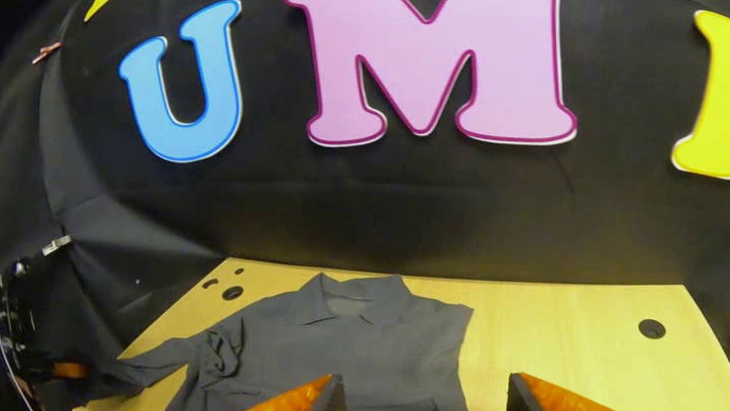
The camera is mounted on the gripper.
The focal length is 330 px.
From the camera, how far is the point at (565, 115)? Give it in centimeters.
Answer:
I'd estimate 34.3 cm.
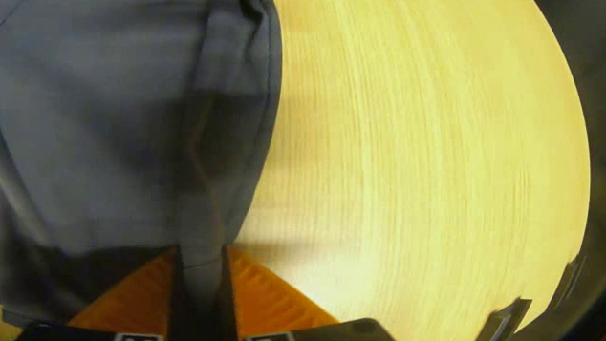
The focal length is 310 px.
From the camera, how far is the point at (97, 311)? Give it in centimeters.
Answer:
I'd estimate 7.9 cm.
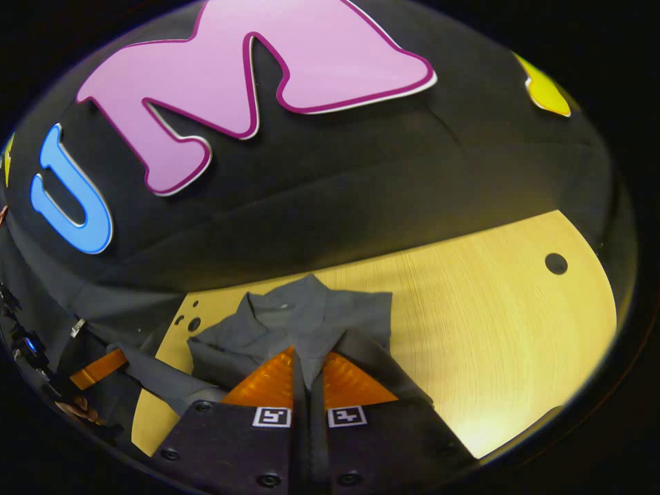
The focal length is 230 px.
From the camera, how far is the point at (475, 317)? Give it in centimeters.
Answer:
I'd estimate 26.3 cm.
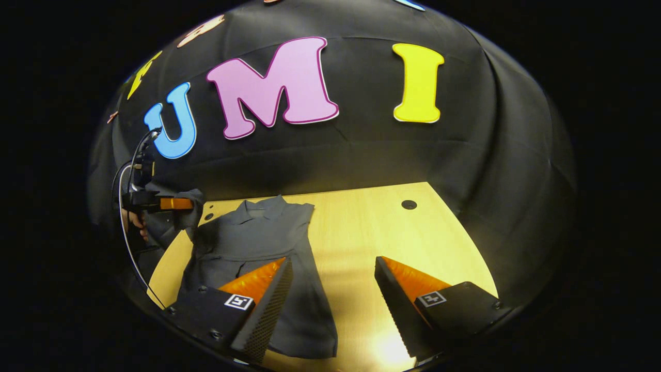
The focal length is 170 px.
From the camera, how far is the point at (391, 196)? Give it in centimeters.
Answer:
I'd estimate 62.0 cm.
